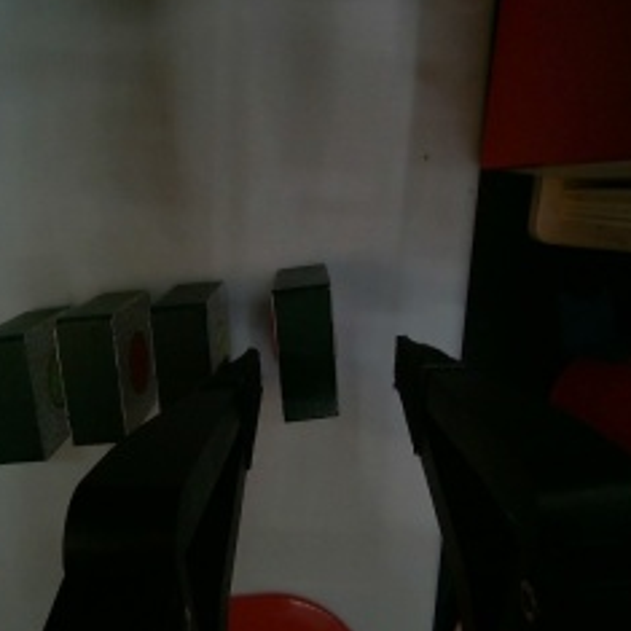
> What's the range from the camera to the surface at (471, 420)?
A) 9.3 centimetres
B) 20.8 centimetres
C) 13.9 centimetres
A)
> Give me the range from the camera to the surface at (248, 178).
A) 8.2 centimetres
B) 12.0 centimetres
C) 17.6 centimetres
C)
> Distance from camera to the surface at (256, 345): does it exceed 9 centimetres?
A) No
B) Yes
B)
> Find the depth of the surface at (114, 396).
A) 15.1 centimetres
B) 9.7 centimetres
A)
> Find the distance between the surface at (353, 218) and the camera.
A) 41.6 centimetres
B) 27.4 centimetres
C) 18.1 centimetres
C)
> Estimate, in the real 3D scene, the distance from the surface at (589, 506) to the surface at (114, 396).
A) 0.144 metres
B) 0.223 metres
A)
